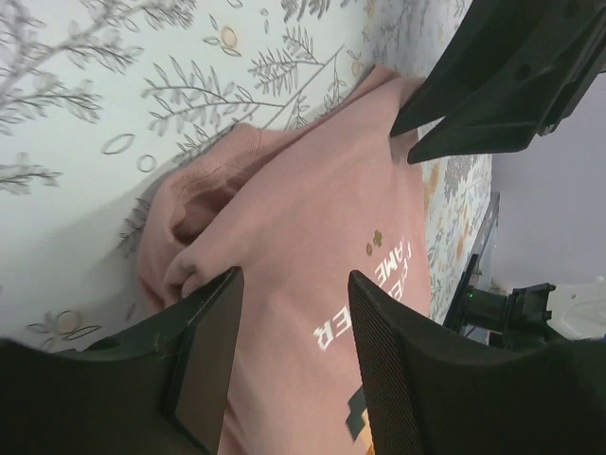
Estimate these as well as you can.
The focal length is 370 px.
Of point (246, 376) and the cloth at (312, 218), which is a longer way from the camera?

The cloth at (312, 218).

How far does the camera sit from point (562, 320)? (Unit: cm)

49.8 centimetres.

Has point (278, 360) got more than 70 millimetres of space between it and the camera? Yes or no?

Yes.

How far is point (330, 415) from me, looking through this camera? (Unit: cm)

19.2 centimetres.

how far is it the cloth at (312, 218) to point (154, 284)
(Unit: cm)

8.5 centimetres.

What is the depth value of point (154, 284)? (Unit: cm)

12.7 centimetres.

